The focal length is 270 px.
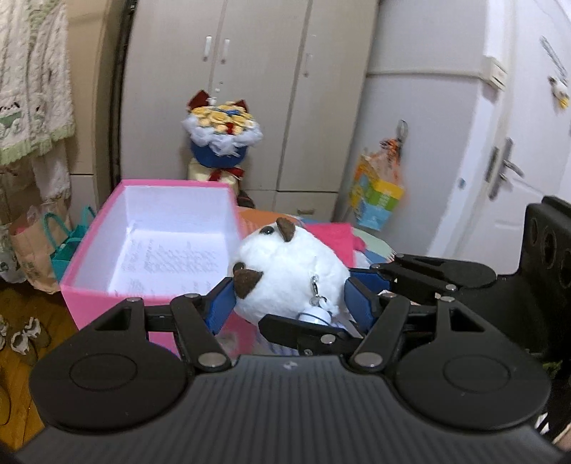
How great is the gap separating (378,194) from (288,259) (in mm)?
832

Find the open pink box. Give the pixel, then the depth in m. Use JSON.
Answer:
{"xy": [107, 236], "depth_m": 0.329}

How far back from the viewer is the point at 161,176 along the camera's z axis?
3.310 ft

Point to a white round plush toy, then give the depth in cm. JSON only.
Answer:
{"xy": [289, 271], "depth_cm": 14.6}

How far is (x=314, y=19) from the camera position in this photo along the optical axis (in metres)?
0.904

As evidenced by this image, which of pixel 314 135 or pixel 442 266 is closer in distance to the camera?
pixel 442 266

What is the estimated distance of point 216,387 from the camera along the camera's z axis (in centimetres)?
4.7

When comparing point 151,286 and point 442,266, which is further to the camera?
point 151,286

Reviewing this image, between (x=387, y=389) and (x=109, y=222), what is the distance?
41.4cm

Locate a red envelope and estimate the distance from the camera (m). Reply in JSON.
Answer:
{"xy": [332, 236], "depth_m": 0.471}

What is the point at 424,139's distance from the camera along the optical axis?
83.0 cm

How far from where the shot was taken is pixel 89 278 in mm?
246

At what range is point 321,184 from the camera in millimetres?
1322

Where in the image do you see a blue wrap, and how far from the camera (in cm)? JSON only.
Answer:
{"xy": [217, 157], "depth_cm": 81.6}

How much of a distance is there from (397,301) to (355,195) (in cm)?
102.0

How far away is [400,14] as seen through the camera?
86.4 centimetres

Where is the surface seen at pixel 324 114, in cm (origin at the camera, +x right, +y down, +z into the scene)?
(16.4, -48.2, 114.3)

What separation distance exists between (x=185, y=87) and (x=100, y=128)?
18.53 inches

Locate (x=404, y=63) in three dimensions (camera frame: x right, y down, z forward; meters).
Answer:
(0.485, -0.651, 0.894)

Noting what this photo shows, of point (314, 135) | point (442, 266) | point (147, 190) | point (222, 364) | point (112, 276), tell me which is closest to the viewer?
point (222, 364)

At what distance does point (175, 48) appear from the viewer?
788 mm
